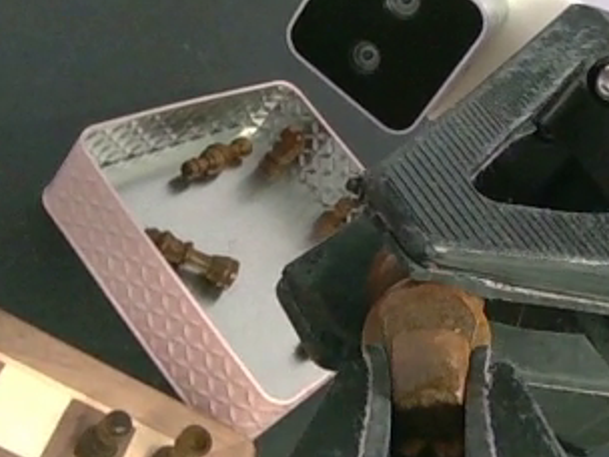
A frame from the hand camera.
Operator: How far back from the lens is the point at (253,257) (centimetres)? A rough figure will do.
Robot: 49 centimetres
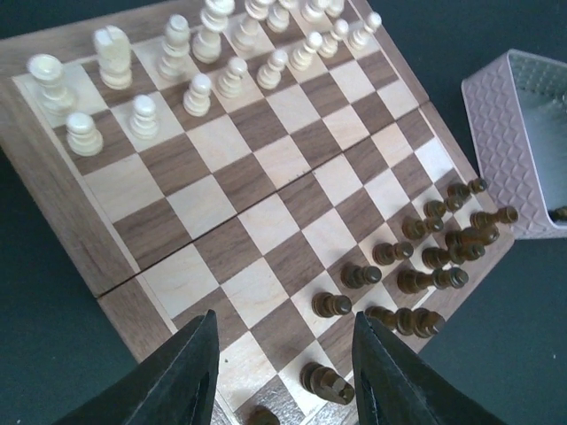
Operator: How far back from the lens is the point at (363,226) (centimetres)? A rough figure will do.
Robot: 24 centimetres
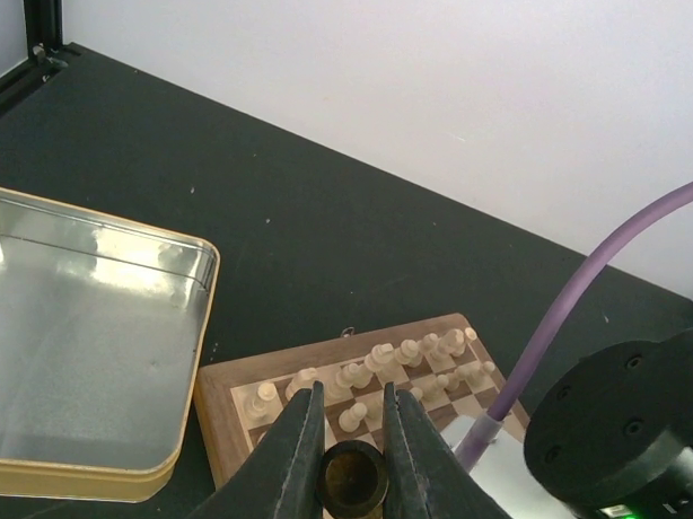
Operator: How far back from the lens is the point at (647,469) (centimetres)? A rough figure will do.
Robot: 11 centimetres
